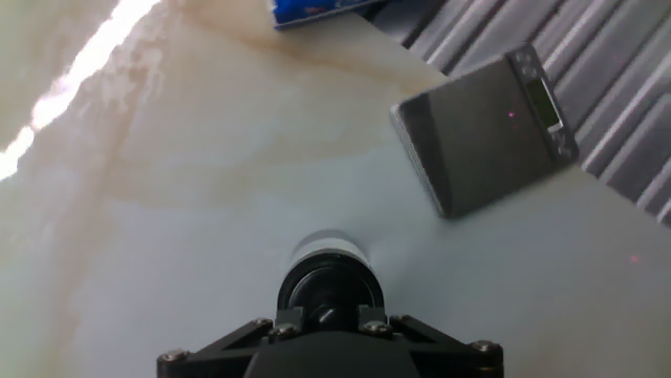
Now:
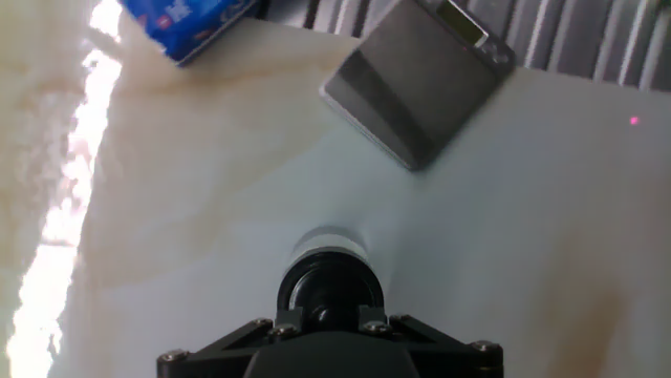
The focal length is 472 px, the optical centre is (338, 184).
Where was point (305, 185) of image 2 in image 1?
[340, 185]
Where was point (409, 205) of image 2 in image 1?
[424, 245]
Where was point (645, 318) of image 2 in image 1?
out of view
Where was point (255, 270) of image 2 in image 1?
[259, 242]
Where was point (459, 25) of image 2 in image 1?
[541, 106]
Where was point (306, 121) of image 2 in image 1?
[366, 128]
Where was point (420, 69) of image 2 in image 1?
[490, 129]
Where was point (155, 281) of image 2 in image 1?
[164, 212]
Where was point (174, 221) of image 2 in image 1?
[206, 164]
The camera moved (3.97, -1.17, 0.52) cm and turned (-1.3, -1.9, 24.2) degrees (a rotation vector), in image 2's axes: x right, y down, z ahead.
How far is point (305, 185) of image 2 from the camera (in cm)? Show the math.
Same point in image 1: (340, 185)
Lens distortion: small
With the camera's turn undone = (340, 185) rotated by (1.3, 1.9, -24.2) degrees = (353, 170)
Parallax in x = 353 - 305 = 48 px
Pixels from centre = 353 - 338 = 15 px
Depth = (focal length * move right - pixels from centre * move ahead) / parallax = (472 * 3.97 - 15 * 0.52) / 48 = (1873.84 - 7.8) / 48 = 1866.04 / 48 = 38.9 cm
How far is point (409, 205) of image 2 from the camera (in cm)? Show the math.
Same point in image 1: (424, 245)
Lens distortion: small
With the camera's turn undone = (424, 245) rotated by (1.3, 1.9, -24.2) degrees = (455, 191)
Parallax in x = 455 - 409 = 46 px
Pixels from centre = 455 - 338 = 117 px
Depth = (focal length * move right - pixels from centre * move ahead) / parallax = (472 * 3.97 - 117 * 0.52) / 46 = (1873.84 - 60.84) / 46 = 1813 / 46 = 39.4 cm
